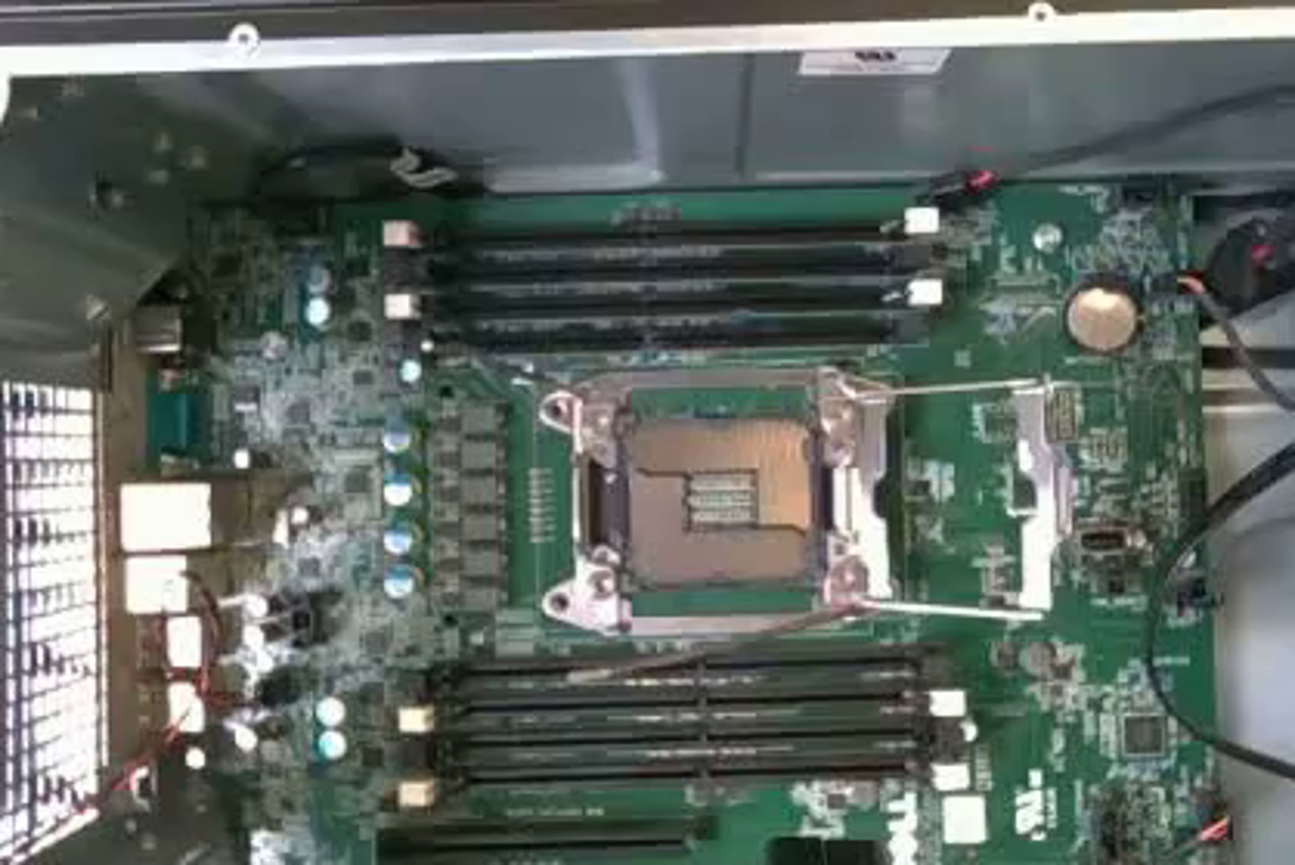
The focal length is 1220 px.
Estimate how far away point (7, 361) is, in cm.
28.0
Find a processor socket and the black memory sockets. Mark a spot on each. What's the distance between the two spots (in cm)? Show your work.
Processor socket: at (711, 488), depth ≈ 35.5 cm
Black memory sockets: at (670, 717), depth ≈ 35.2 cm
Offset across the image ≈ 6.7 cm
Depth offset = 35.5 − 35.2 = 0.3 cm
Total distance = √(offset across the image² + depth offset²) = √(6.7² + 0.3²) = 6.7 cm
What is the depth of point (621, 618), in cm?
35.2
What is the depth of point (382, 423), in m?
0.36
